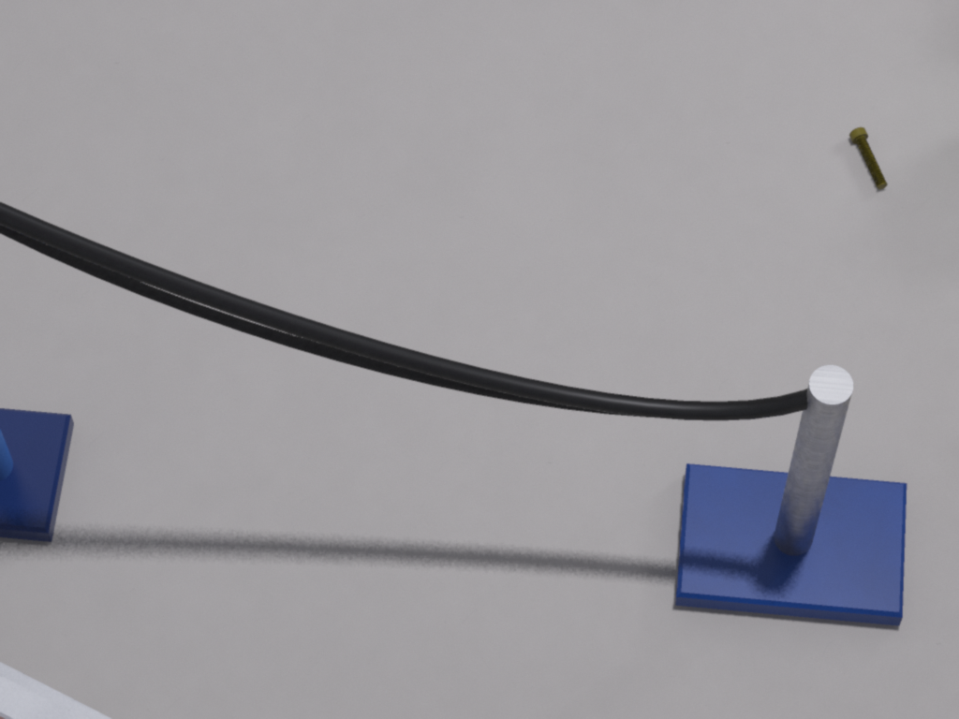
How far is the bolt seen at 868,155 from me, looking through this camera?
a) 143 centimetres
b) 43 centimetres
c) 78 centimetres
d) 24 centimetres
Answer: a) 143 centimetres
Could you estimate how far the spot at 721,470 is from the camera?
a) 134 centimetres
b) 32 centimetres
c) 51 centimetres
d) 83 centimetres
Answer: a) 134 centimetres
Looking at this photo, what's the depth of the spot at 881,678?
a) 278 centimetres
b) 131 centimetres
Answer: b) 131 centimetres
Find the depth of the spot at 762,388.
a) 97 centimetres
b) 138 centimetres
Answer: b) 138 centimetres
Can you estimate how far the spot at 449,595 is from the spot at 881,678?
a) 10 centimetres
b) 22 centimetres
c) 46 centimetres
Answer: b) 22 centimetres
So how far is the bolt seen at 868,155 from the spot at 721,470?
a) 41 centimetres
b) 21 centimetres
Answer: b) 21 centimetres
